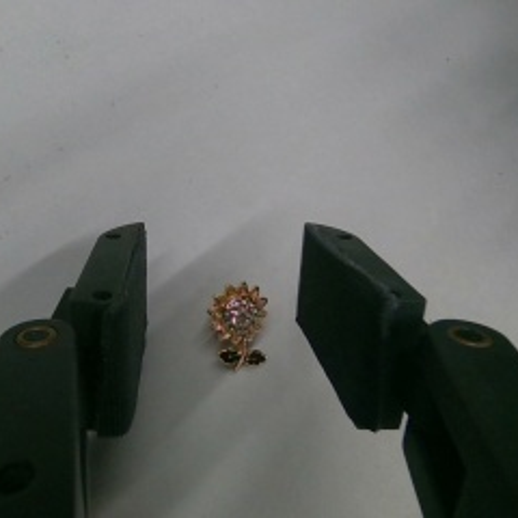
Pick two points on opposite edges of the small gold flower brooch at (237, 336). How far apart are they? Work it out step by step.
Real size ≈ 2.0 cm
Opposite edges: (237, 285), (237, 367)
Size in the image = 367 - 285 = 82 px
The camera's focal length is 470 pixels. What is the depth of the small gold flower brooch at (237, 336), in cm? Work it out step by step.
Distance from the camera = focal length · real size / size in the image = 470 · 2.0 / 82 = 11.5 cm
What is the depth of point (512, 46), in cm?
20.7
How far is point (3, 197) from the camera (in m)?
0.11
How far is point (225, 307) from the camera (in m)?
0.11
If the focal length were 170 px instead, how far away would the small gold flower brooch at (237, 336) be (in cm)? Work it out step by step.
Distance from the camera = focal length · real size / size in the image = 170 · 2.0 / 82 = 4.1 cm
